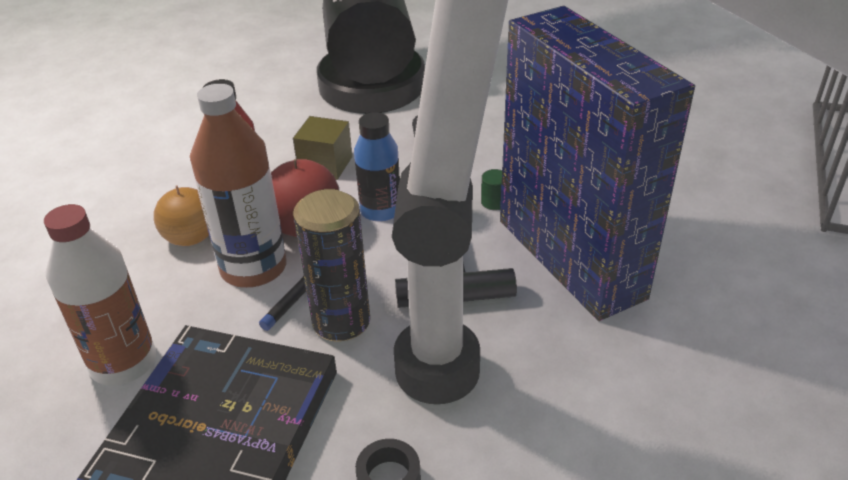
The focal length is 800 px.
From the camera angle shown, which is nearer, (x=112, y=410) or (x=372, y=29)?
(x=112, y=410)

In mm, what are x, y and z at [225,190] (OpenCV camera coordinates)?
(-172, -43, 689)

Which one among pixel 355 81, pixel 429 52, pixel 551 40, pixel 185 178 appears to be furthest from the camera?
pixel 355 81

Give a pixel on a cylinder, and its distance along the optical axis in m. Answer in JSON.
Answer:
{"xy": [491, 189], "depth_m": 0.827}

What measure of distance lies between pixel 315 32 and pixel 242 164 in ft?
1.834

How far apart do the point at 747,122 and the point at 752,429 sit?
46.6 cm

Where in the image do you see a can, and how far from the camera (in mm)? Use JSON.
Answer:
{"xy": [333, 263], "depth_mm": 643}

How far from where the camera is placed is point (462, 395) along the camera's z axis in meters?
0.648

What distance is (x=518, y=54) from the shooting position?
69.0cm

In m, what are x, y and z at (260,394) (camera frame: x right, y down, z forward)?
(-0.130, 0.123, 0.636)

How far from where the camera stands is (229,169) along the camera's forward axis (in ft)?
2.223

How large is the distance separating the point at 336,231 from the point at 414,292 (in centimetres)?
8.1

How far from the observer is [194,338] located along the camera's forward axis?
0.684 m

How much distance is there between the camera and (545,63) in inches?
25.87

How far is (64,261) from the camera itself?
599 millimetres

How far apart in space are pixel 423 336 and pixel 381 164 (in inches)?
9.08

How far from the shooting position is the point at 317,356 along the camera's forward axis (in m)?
0.665

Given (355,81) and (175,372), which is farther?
(355,81)

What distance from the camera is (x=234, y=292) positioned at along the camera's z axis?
2.490 feet
